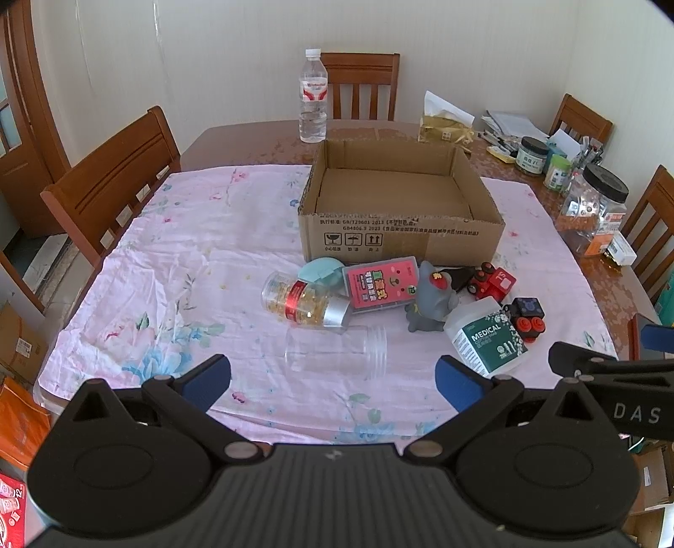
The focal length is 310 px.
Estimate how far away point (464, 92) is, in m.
1.205
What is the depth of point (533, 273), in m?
0.387
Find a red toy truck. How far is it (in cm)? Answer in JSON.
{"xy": [495, 282], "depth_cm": 34.1}
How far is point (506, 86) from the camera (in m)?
1.138
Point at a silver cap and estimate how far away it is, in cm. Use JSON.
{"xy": [338, 312], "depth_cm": 30.3}
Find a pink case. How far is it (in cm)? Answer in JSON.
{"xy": [382, 284], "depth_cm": 34.9}
